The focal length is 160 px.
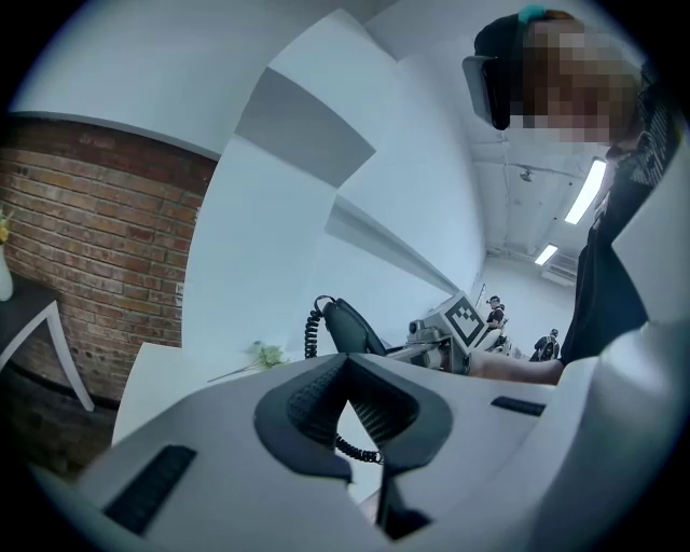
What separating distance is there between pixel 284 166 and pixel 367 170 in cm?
31.8

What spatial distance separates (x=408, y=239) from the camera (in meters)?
0.827

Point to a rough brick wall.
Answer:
(97, 249)

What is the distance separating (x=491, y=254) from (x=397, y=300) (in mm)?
3638

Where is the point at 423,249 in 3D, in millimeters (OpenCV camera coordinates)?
(482, -154, 951)

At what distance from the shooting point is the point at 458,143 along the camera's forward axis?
3.277ft

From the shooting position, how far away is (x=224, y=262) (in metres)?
0.359

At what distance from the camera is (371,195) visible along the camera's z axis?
1.944 ft

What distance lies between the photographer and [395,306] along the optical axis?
114.3cm

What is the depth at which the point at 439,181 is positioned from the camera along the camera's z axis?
903mm

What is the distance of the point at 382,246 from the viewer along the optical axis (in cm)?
88.8

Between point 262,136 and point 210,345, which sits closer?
point 262,136

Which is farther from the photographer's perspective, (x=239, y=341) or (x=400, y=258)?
(x=400, y=258)

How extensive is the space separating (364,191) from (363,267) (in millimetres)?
395

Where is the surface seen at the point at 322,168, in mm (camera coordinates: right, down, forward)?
(-65, -303, 417)

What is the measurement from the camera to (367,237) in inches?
31.60

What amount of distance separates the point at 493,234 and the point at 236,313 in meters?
3.813

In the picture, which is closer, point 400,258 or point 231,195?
point 231,195
